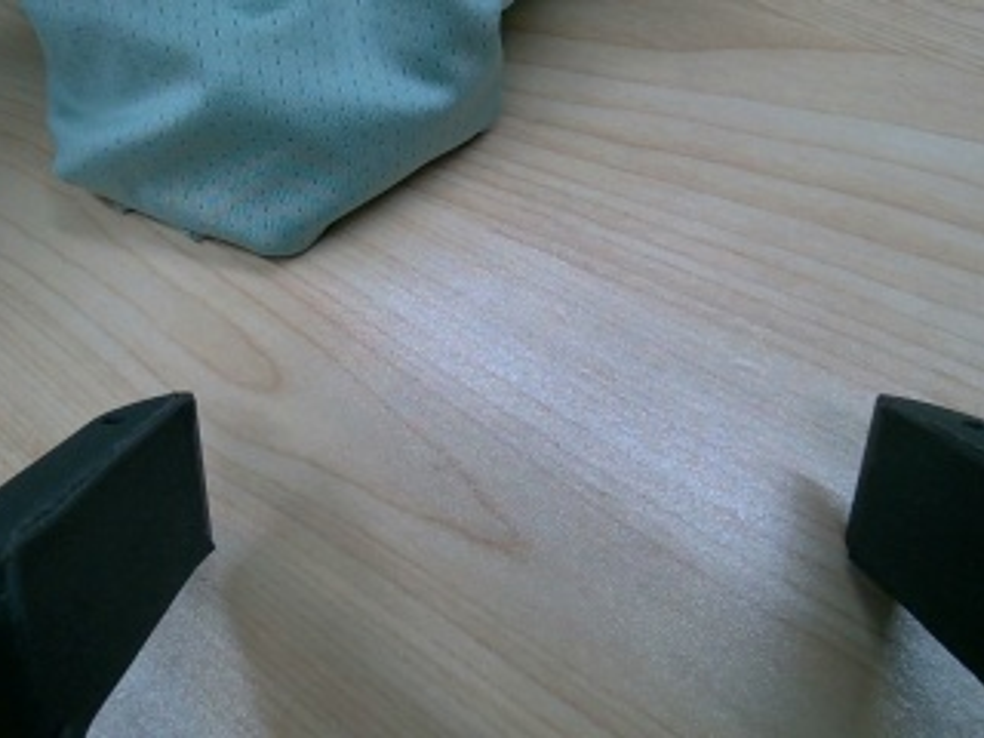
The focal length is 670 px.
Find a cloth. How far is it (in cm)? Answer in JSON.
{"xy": [250, 112], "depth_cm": 11.3}
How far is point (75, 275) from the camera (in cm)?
13.2
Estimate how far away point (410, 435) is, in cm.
11.0
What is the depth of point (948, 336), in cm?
11.0
